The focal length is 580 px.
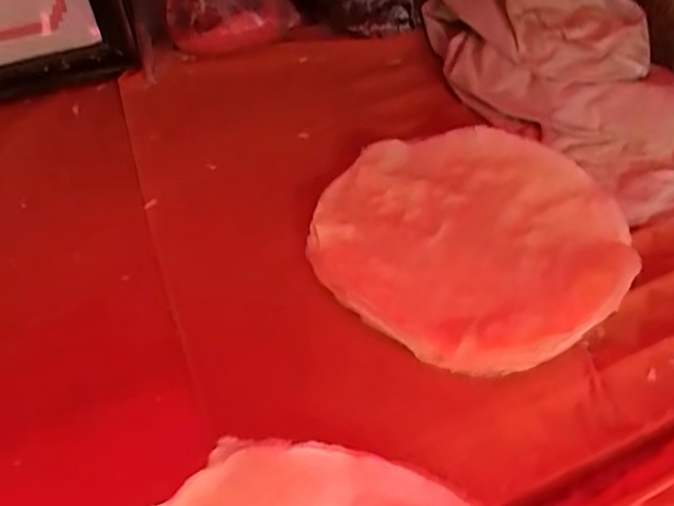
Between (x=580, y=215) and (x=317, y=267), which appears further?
(x=580, y=215)

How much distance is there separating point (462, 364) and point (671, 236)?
0.331 metres

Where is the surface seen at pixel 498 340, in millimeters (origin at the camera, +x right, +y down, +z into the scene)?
(160, 87, 579)

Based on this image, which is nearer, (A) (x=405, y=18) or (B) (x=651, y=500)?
(B) (x=651, y=500)

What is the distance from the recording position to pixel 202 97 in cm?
76.5

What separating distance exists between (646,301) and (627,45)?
39.2 centimetres

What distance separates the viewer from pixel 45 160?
0.752 metres

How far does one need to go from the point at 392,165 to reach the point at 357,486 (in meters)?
0.392

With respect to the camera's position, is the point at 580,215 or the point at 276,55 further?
the point at 276,55

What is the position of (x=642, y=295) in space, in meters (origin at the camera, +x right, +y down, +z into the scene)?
(0.331, 0.046, 0.634)

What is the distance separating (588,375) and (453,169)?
298mm

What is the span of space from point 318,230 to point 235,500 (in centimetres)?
32.2

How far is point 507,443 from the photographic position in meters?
0.522

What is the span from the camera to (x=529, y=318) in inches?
23.56

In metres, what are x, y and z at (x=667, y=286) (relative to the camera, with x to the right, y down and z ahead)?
(0.367, 0.037, 0.647)

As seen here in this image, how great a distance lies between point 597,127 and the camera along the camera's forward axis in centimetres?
80.2

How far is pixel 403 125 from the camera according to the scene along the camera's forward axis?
823 mm

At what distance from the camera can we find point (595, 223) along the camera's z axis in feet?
2.253

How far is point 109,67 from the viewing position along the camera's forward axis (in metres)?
0.760

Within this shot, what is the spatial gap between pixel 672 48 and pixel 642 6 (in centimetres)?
8.0

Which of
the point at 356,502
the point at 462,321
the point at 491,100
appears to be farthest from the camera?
the point at 491,100

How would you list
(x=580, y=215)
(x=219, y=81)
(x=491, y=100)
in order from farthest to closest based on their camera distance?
(x=491, y=100) > (x=219, y=81) > (x=580, y=215)

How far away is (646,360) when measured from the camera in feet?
1.913
